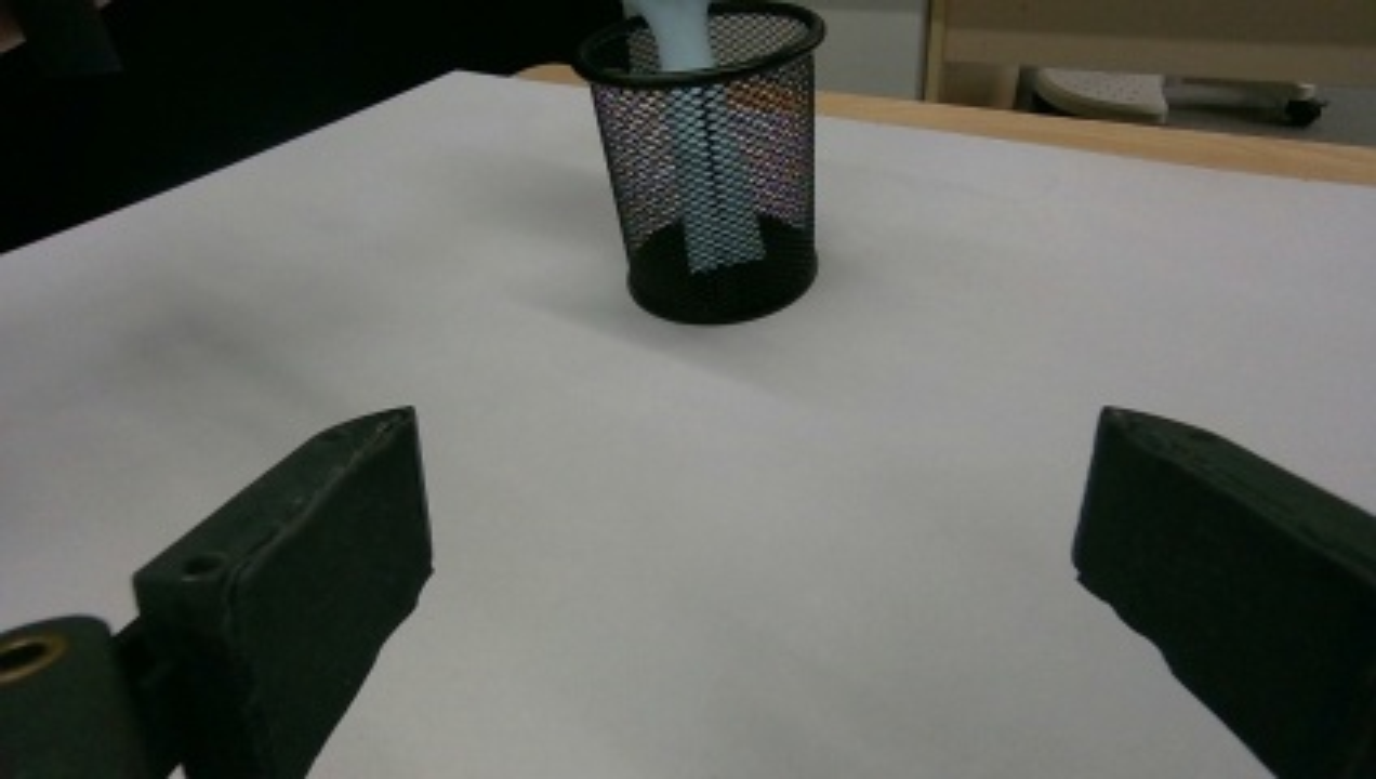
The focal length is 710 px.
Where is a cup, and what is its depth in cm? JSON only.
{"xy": [715, 154], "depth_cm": 23.7}
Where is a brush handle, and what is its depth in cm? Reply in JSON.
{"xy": [709, 209], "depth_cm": 25.1}
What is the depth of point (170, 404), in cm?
28.7
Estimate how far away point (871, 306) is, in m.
0.279
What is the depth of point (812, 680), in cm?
16.7
